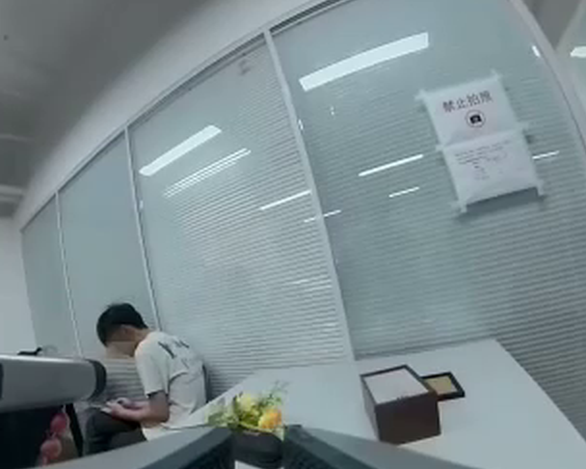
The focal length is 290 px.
1. Which object, the spot at pixel (x=396, y=255) or the spot at pixel (x=182, y=263), has more distance to the camera?
The spot at pixel (x=182, y=263).
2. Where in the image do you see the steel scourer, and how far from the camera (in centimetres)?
No steel scourer visible.
3. which one closer to camera, the spot at pixel (x=10, y=219) or the spot at pixel (x=157, y=396)?
The spot at pixel (x=157, y=396).
4. Point to a dark open box, then give the depth in centimetres.
(x=403, y=404), 49.0 cm
